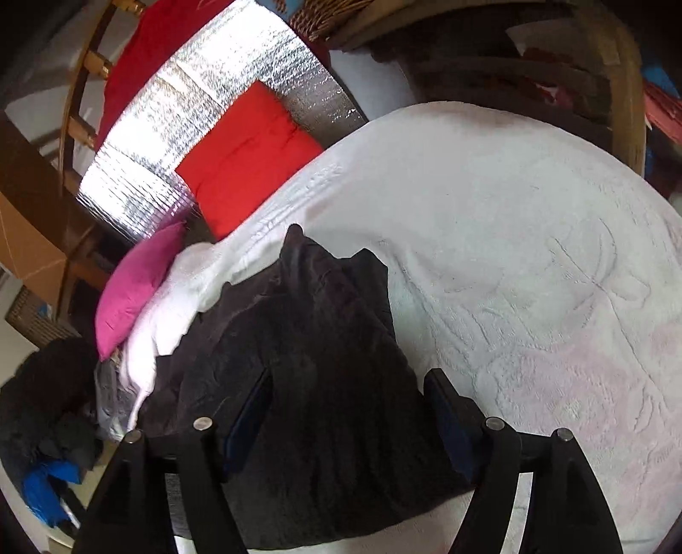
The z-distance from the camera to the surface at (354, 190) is 355 mm.
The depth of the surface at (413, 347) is 195 mm.
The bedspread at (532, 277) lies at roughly 160 mm from the camera.
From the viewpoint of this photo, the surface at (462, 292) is 192 mm away.
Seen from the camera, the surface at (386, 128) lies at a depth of 427 mm.
